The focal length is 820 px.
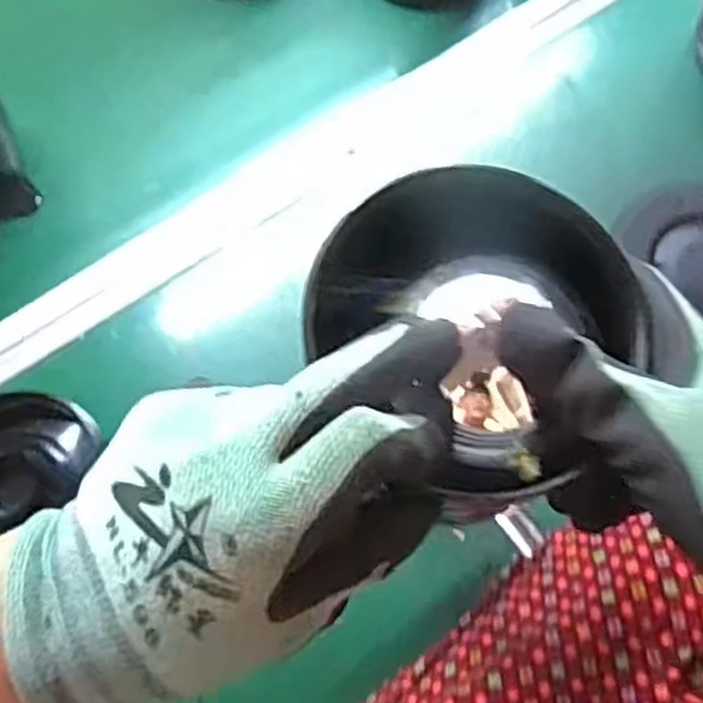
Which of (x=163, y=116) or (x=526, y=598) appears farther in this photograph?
(x=163, y=116)

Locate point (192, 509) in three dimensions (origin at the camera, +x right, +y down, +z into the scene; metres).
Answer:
(-0.042, 0.041, 0.247)

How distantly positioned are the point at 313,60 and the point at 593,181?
10.72 inches

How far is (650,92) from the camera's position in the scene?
65.5 cm

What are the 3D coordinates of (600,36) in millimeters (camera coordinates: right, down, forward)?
(220, -280, 666)

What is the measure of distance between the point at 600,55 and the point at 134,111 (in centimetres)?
40.2

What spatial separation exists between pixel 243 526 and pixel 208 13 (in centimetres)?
60.3

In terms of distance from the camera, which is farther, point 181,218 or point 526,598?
point 181,218

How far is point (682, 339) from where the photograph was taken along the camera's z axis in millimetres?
295

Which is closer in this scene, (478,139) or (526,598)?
(526,598)

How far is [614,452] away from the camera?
27.8 centimetres

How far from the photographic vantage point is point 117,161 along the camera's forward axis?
2.241ft

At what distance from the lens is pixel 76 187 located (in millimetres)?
684

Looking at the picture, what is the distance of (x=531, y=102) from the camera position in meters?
0.670

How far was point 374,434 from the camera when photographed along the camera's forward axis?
25.5cm

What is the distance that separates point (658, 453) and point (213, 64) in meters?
0.573

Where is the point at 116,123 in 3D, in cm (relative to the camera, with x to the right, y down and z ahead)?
(-19.1, -19.4, 68.7)

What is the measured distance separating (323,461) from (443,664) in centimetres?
27.5

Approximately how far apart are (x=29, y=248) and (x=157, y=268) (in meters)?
0.105

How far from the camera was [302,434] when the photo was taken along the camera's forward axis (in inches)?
10.12

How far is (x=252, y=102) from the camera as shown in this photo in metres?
0.707
